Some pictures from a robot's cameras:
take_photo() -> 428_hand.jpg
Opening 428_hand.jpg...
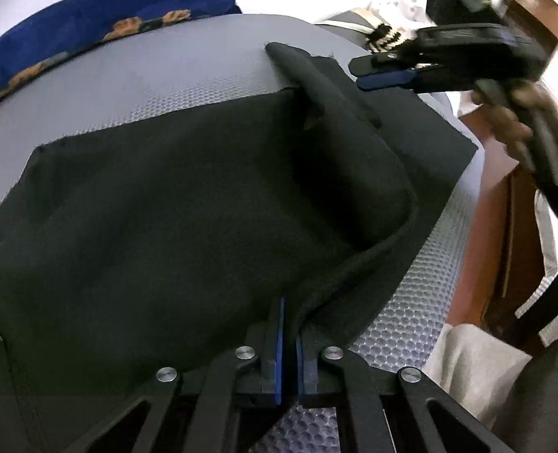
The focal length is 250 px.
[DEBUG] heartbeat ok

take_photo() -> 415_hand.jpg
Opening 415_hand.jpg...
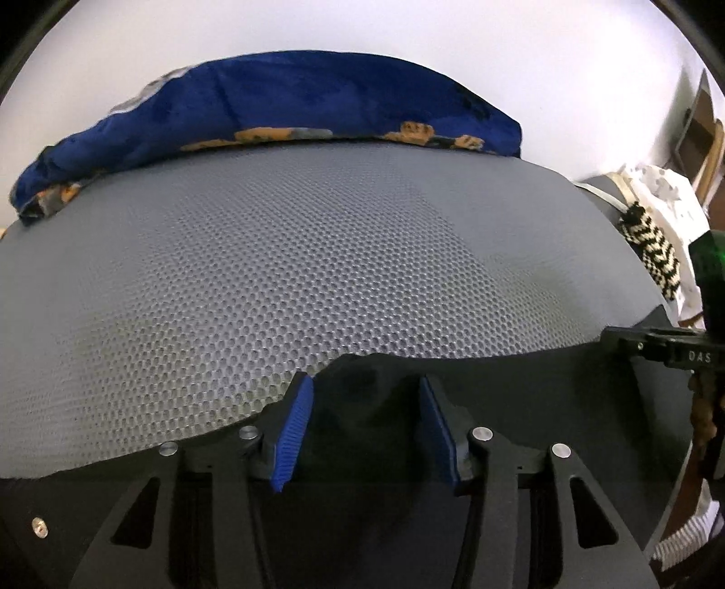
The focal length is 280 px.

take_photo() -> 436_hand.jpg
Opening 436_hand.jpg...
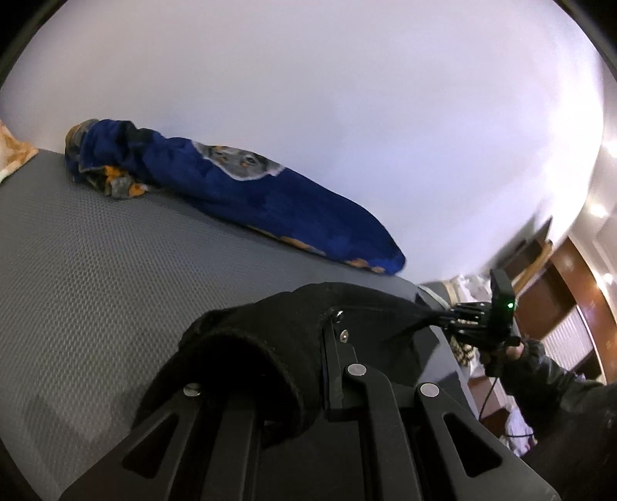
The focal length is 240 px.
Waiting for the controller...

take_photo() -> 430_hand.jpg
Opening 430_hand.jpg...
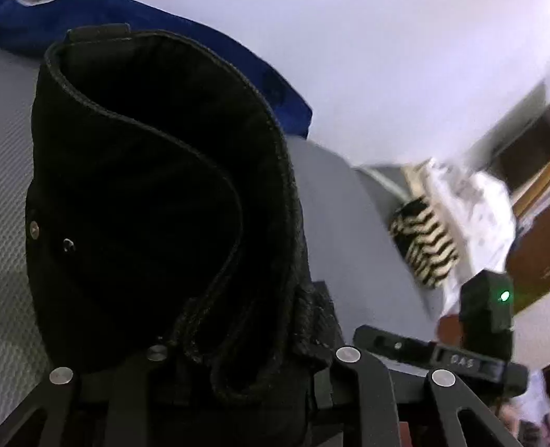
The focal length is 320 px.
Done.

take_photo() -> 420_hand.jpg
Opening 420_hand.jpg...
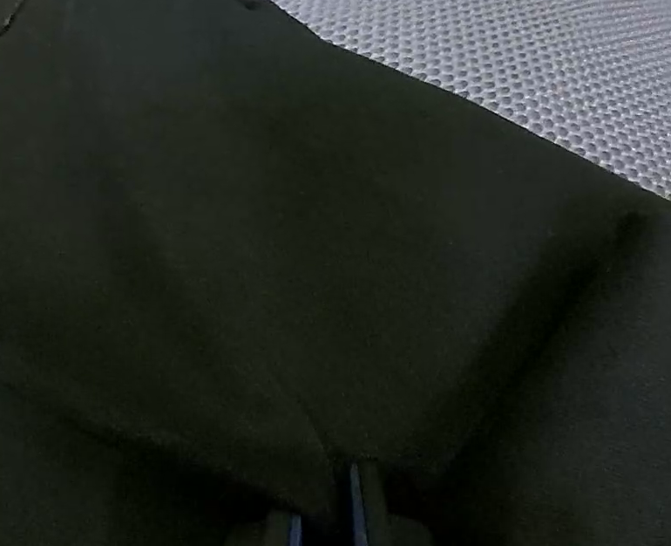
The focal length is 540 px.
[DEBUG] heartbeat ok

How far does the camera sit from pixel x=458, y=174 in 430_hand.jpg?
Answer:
About 1186mm
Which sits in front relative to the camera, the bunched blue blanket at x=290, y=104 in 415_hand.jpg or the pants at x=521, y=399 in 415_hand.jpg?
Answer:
The pants
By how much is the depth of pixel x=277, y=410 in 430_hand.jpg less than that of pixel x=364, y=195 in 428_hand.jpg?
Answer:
68mm
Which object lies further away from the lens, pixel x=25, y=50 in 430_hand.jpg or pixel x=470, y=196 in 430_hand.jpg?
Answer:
Pixel x=470, y=196 in 430_hand.jpg
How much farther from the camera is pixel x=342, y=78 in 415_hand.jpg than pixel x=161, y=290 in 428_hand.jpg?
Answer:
119mm
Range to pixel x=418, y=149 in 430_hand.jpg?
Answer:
About 1060mm
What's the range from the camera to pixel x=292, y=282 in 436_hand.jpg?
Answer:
About 371mm
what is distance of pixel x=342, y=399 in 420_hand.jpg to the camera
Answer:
About 121mm
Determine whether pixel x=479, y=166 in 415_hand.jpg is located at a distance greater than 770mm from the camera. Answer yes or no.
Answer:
No
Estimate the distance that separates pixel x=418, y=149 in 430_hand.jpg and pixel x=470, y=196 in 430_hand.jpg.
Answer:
About 350mm
